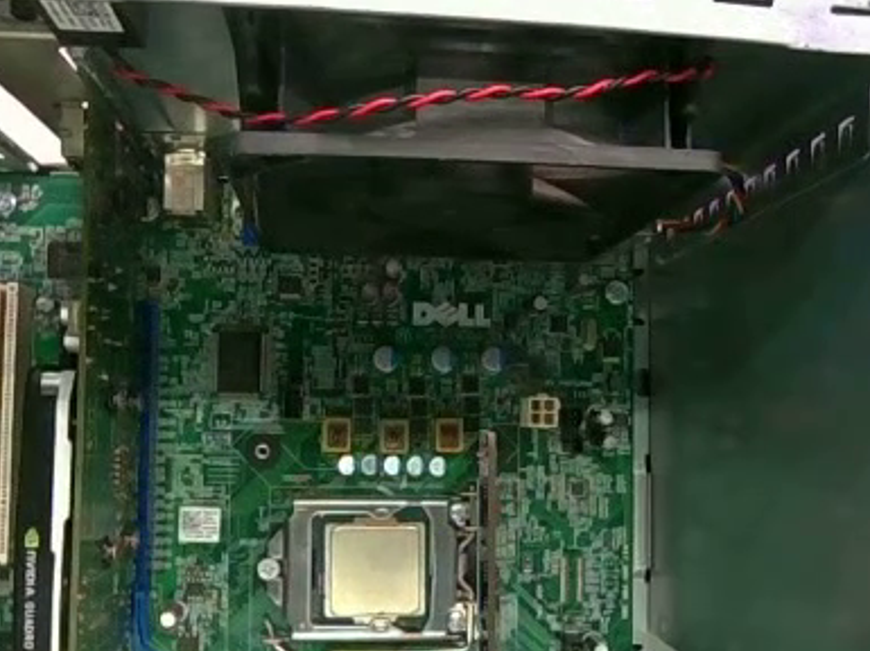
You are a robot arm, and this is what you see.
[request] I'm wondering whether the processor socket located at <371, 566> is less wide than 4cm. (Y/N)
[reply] N
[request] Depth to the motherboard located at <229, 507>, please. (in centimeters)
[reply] 29.1cm
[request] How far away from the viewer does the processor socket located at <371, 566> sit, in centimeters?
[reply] 28.9cm
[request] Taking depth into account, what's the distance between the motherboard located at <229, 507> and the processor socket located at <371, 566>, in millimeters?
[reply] 50mm
